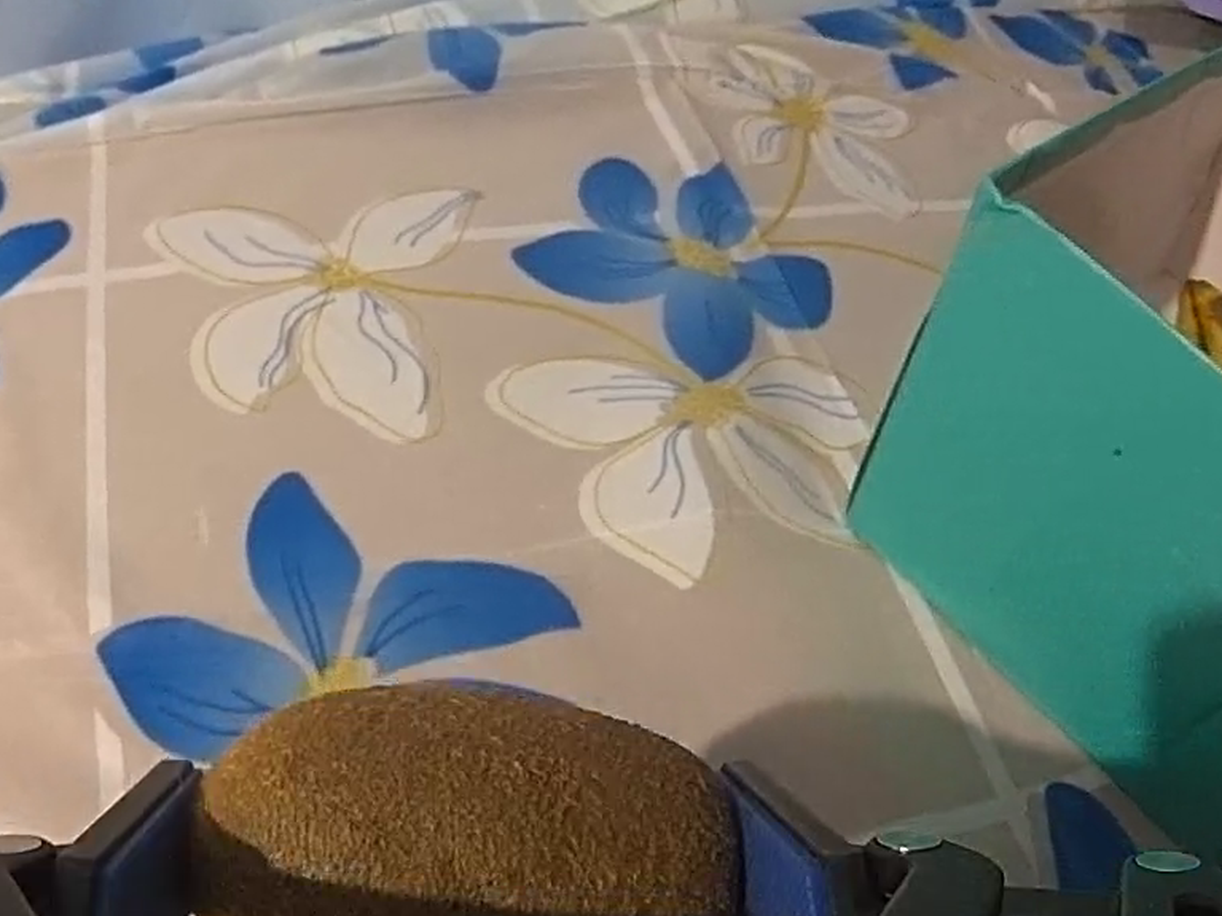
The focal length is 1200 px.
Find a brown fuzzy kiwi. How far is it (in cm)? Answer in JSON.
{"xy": [467, 865], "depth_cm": 12.2}
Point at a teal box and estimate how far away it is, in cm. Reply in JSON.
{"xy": [1168, 563], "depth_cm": 21.7}
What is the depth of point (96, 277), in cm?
35.5
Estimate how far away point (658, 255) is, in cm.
36.9
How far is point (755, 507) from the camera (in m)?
0.303
